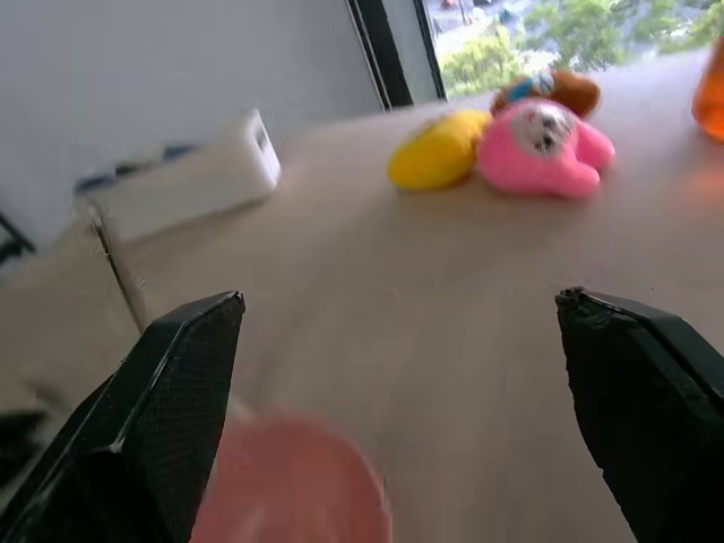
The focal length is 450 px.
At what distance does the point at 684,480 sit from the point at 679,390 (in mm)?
12

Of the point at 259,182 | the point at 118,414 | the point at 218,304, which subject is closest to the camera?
the point at 118,414

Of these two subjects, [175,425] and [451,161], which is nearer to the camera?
[175,425]

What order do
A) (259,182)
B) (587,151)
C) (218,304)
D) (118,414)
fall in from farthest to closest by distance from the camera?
(259,182) > (587,151) > (218,304) > (118,414)

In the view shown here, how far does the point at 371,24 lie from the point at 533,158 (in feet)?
2.012

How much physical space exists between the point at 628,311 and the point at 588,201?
30.1 centimetres

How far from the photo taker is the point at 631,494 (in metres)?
0.072

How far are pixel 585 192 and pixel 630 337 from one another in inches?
12.05

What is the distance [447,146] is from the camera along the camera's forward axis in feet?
1.319

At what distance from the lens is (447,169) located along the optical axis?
1.325ft

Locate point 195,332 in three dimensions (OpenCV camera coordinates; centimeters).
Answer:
(-2.7, 1.0, 7.5)

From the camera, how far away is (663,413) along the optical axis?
0.209ft

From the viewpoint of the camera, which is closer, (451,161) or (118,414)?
(118,414)

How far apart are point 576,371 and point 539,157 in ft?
0.929

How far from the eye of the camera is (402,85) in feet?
2.864

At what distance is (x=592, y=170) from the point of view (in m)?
0.341

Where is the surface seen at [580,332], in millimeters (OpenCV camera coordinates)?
(44, 12, 88)

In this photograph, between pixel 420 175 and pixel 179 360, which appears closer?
pixel 179 360

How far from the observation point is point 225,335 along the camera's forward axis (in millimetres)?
91

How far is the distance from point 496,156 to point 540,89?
0.367 ft

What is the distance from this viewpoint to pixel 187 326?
0.244 ft

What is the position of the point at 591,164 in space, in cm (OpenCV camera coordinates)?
(18.5, -8.5, 35.1)

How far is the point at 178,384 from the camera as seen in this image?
67 mm
